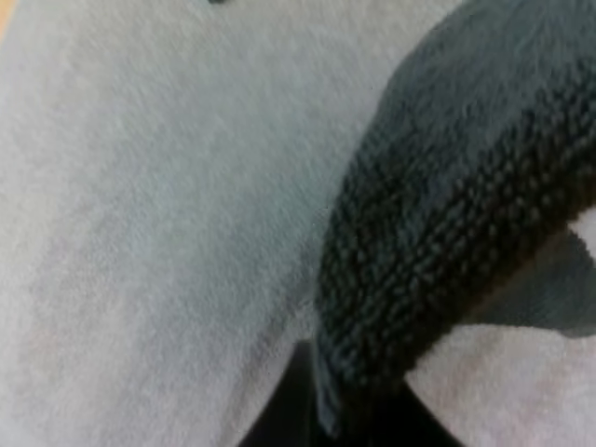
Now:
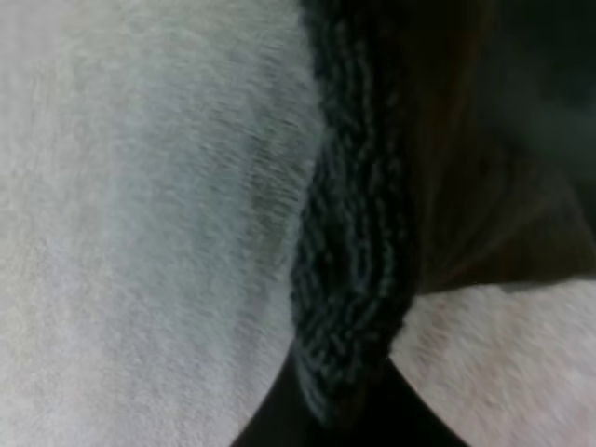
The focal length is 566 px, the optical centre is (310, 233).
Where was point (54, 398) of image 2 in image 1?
[70, 375]
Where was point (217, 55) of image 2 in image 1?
[311, 156]
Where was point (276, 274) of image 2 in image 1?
[296, 312]
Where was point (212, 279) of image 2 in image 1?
[248, 305]
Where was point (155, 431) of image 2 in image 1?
[147, 423]
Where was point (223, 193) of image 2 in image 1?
[280, 244]
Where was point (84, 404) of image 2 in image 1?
[94, 386]
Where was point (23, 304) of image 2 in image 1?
[85, 289]
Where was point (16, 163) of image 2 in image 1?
[136, 184]
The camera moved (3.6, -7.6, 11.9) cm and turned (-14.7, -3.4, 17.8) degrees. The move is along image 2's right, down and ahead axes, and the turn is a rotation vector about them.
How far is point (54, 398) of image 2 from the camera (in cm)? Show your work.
Match in image 1: (70, 375)
Lens distortion: small
Corrected for the turn = (70, 375) rotated by (14.7, 3.4, -17.8) degrees = (147, 285)
Parallax in y = 285 - 398 = -113 px
Pixels from centre = 285 - 233 = 52 px
Depth = (focal length * move down - pixels from centre * move ahead) / parallax = (566 * (-7.6) - 52 * 11.9) / (-113) = (-4301.6 - 618.8) / (-113) = -4920.4 / (-113) = 43.5 cm
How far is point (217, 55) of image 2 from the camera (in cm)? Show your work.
Match in image 1: (311, 156)
Lens distortion: small
Corrected for the turn = (311, 156) rotated by (14.7, 3.4, -17.8) degrees = (297, 0)
Parallax in x = 297 - 217 = 80 px
Pixels from centre = 297 - 310 = -13 px
Depth = (focal length * move right - pixels from centre * move ahead) / parallax = (566 * 3.6 - (-13) * 11.9) / 80 = (2037.6 - (-154.7)) / 80 = 2192.3 / 80 = 27.4 cm
